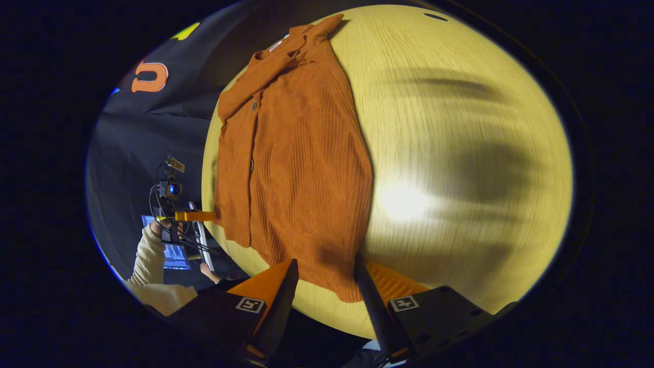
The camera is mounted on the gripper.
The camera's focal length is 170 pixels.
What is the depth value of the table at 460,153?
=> about 3.6 in
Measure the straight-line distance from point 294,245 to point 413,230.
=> about 5.2 in
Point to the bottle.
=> no bottle in view
